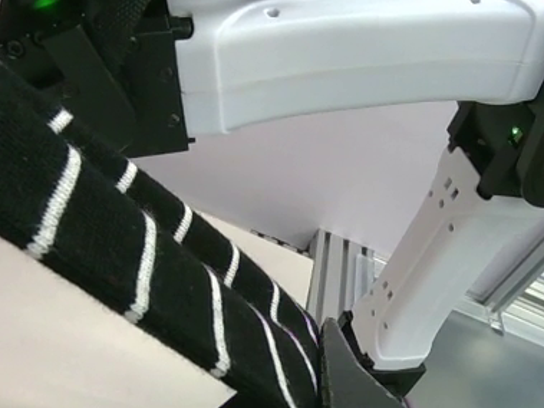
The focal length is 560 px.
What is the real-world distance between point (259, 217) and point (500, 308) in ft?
1.295

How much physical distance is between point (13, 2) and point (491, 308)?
78.6 cm

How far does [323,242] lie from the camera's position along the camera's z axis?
79.5 centimetres

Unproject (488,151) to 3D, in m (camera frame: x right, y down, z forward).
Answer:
(0.134, -0.032, 0.342)

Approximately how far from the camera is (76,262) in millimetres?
67

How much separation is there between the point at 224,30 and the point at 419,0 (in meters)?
0.088

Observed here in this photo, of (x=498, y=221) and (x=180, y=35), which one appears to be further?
(x=498, y=221)

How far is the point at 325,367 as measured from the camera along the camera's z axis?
4.36 inches

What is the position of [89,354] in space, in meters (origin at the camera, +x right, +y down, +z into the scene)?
(-0.170, 0.141, 0.529)

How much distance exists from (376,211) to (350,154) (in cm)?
9.8

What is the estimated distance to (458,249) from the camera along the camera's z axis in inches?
14.71

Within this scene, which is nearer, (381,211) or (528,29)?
(528,29)

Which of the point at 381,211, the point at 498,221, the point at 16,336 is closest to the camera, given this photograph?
the point at 498,221

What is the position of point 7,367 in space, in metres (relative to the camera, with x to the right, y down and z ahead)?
(-0.228, 0.141, 0.491)

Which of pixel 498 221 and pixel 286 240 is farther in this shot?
pixel 286 240

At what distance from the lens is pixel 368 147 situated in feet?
2.415

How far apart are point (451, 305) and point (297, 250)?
0.405 meters

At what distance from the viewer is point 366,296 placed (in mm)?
464

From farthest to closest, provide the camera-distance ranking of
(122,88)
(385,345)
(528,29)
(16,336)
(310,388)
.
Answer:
(16,336) > (385,345) > (528,29) > (122,88) > (310,388)

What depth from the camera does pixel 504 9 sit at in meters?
0.258

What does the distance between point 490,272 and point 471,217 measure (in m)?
0.509

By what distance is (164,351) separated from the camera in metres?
0.562

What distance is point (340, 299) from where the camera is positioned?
717 mm
